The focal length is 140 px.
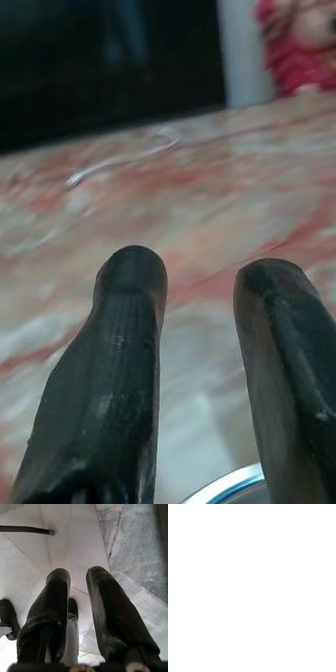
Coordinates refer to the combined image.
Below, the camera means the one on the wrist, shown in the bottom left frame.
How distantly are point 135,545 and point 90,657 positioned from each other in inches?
22.99

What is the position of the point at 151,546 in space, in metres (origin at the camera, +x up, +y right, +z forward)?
(0.195, 0.314, 0.674)

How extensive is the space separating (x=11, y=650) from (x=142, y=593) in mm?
690

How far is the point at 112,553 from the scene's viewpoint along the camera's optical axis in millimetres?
660

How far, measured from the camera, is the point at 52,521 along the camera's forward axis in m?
0.628

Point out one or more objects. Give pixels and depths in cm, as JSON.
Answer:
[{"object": "tiled floor", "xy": [130, 546], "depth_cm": 66.8}]

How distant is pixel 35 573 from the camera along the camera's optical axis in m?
0.639

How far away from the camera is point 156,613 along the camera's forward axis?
697 mm

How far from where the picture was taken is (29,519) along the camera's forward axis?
61.9 centimetres

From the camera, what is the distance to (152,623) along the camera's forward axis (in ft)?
2.295

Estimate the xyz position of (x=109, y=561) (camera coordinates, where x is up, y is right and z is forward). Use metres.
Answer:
(0.126, 0.116, 0.661)

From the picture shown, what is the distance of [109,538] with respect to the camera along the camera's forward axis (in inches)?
25.71

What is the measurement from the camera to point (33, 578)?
64.0 cm

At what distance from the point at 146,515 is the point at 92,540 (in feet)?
0.904
